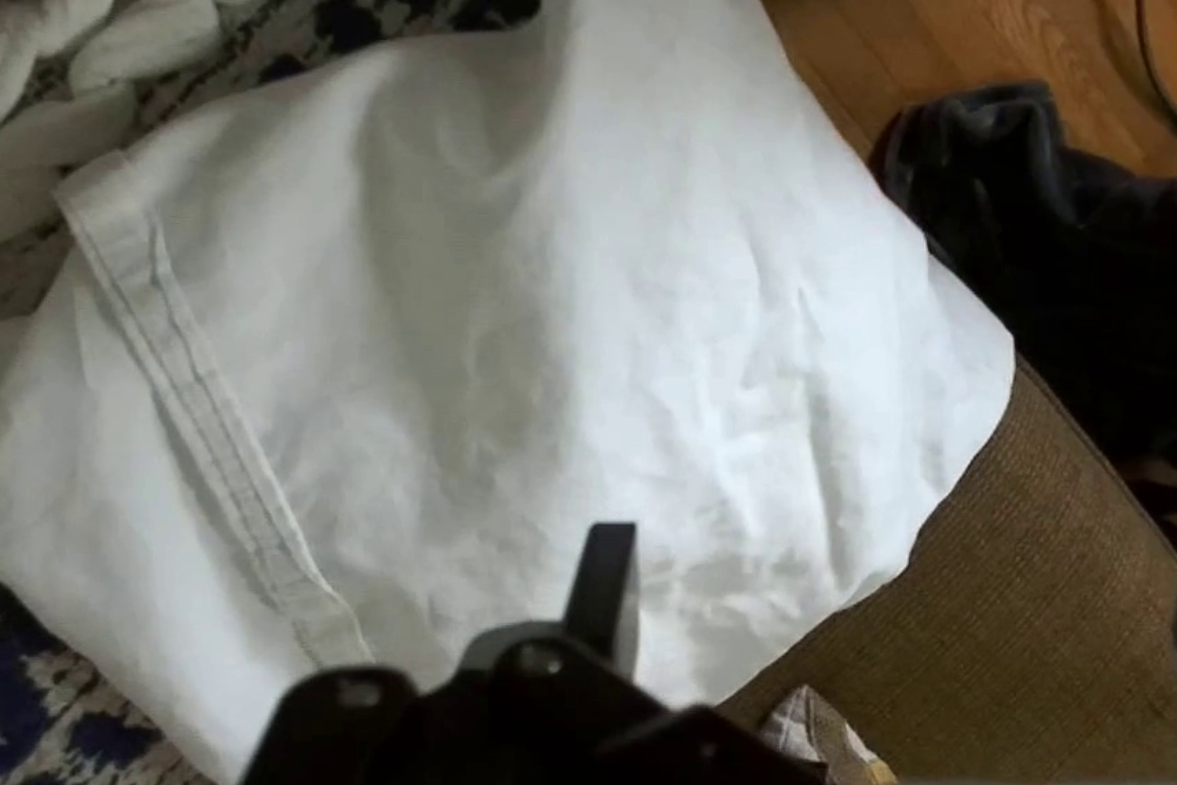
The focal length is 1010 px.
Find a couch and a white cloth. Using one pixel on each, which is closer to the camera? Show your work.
Couch: pixel (1012, 609), depth ~ 48.1 cm
White cloth: pixel (488, 294), depth ~ 22.5 cm
Depths: 22.5 < 48.1
Closer to the camera: white cloth
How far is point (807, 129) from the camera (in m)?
0.292
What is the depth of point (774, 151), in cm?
27.6
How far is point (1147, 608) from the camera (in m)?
0.513
